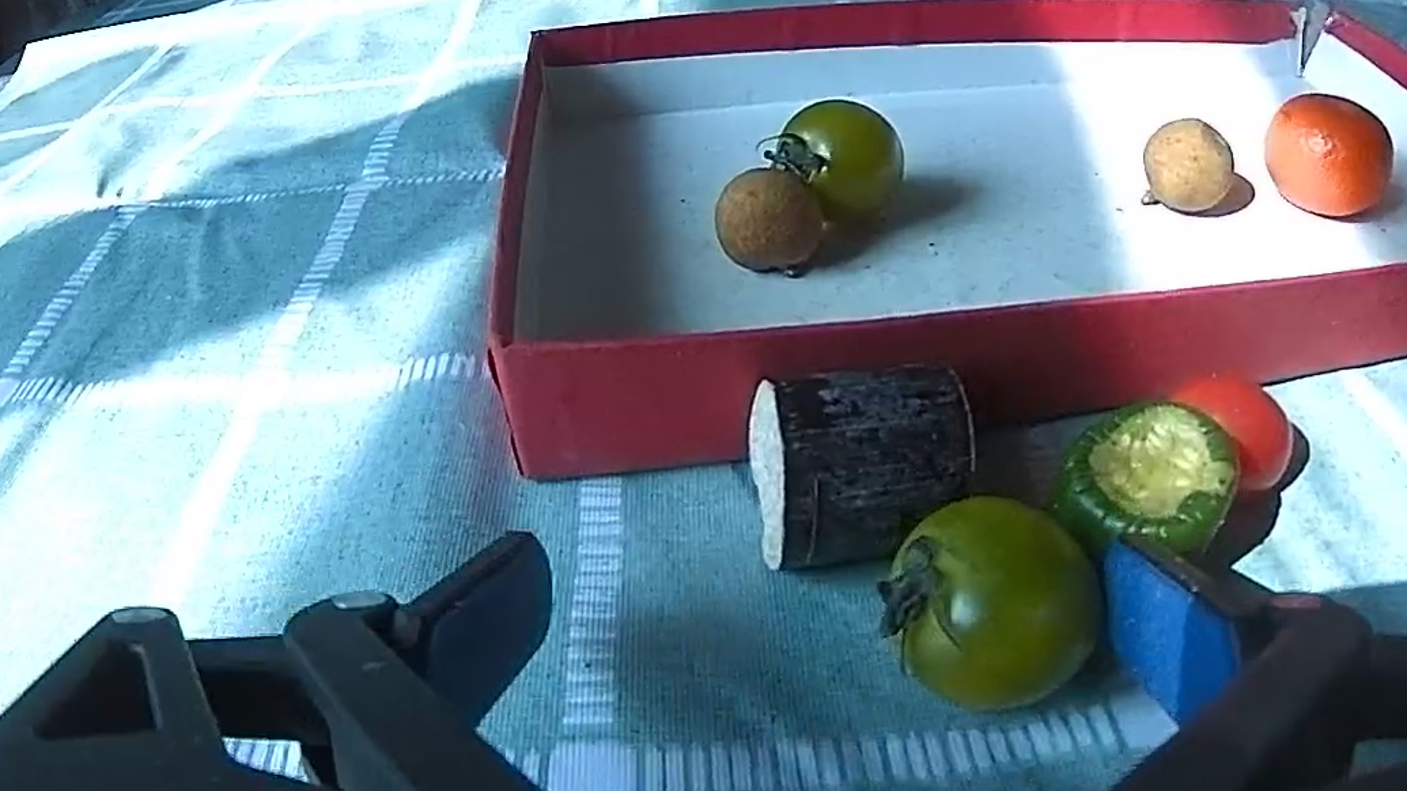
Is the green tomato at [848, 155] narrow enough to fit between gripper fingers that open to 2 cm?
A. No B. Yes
A. No
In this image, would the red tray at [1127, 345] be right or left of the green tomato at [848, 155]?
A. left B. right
B. right
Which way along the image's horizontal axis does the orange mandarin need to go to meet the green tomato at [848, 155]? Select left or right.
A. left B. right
A. left
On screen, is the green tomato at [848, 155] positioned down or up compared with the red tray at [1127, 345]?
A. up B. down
A. up
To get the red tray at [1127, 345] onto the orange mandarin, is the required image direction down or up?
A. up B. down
A. up
